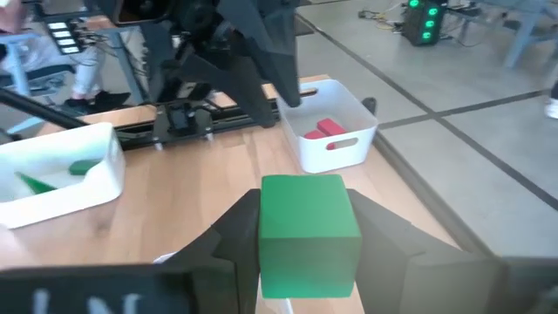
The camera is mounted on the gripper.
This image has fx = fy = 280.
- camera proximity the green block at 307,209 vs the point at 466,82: the green block at 307,209
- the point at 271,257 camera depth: 8.4 cm
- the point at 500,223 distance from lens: 128.6 cm
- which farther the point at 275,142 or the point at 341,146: the point at 275,142
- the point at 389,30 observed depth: 343.0 cm
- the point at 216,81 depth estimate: 21.5 cm
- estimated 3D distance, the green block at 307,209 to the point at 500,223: 159.4 cm
